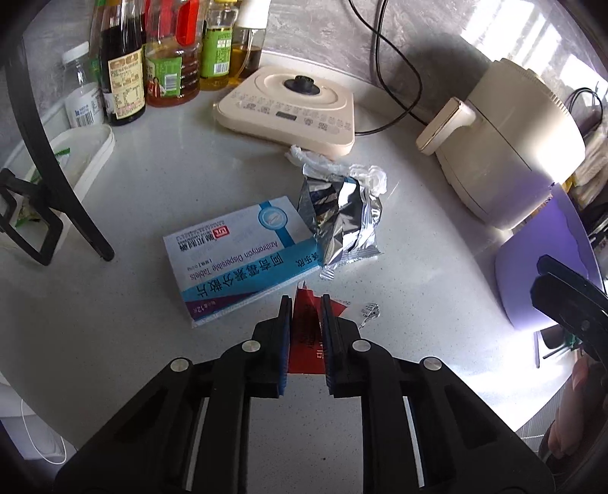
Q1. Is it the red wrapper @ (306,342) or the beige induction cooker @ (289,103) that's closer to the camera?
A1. The red wrapper is the nearer one.

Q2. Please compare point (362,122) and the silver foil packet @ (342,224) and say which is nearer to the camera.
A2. The silver foil packet @ (342,224) is closer.

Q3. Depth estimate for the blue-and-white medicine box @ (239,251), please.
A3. It's roughly 15.4 centimeters from the lens.

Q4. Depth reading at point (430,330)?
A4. The depth is 18.9 centimeters.

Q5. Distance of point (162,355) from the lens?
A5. 12.4 centimeters or so.

